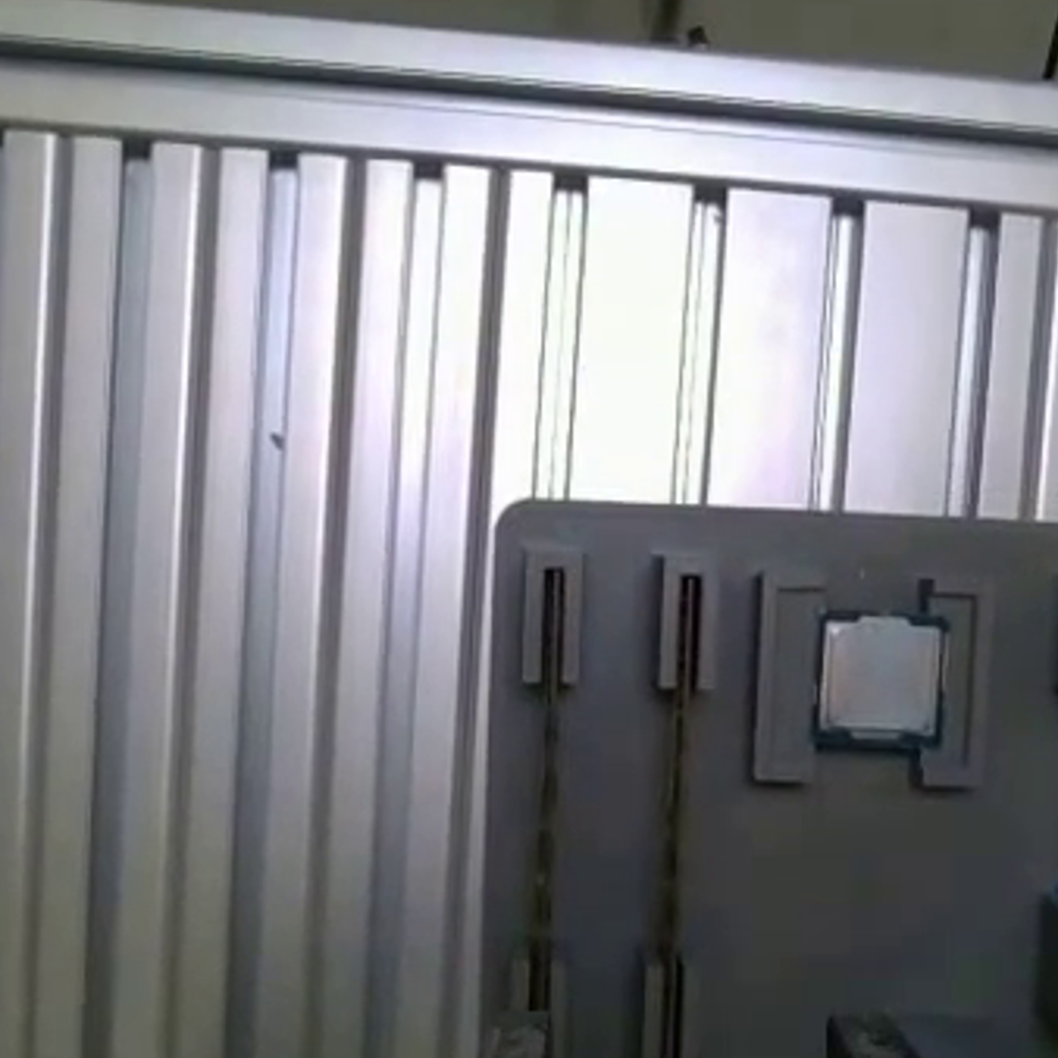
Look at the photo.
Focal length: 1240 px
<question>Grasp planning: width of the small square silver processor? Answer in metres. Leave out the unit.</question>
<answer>0.033</answer>
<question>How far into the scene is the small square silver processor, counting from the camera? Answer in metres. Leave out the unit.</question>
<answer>0.335</answer>
